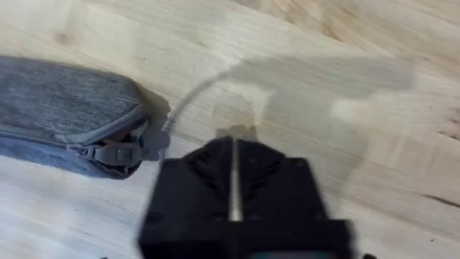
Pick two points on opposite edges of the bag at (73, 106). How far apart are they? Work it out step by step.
Real size ≈ 8.6 cm
Opposite edges: (62, 168), (80, 68)
Size in pixels = √((80 − 62)² + (168 − 68)²) = 102 px
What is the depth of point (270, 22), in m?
0.239
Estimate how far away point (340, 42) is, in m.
0.238
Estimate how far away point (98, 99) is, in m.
0.206
